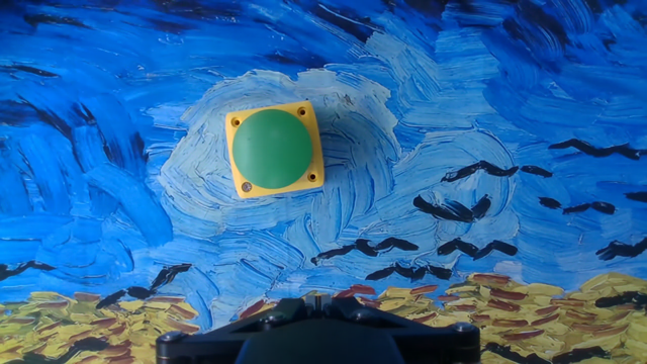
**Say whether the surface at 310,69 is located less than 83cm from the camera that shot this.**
Yes.

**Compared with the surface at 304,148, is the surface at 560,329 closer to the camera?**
No.

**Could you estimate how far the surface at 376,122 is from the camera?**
42.7cm.

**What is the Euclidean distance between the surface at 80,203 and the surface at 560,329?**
46.1cm.

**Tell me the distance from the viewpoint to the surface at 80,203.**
42.5cm.

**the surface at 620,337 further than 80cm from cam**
No.

